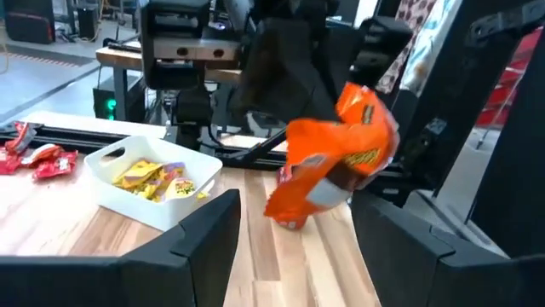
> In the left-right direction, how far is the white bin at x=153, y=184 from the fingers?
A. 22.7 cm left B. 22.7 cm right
A. 22.7 cm left
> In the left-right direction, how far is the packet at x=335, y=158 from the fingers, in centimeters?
1.5 cm right
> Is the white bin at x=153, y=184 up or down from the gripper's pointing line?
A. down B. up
A. down
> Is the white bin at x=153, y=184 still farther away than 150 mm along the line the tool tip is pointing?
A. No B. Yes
B. Yes
